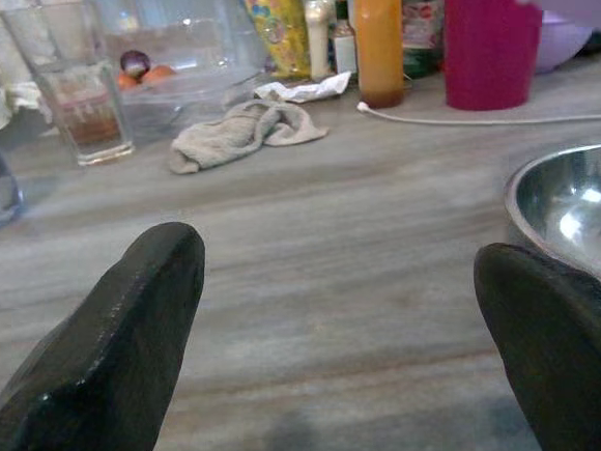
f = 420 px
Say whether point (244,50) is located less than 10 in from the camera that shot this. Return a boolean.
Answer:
False
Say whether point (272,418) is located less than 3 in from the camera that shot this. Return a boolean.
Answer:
False
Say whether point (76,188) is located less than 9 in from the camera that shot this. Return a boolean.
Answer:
False
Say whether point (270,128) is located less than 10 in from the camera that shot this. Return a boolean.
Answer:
False
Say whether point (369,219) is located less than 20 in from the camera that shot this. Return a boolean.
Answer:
True
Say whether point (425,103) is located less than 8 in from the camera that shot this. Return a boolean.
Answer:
False
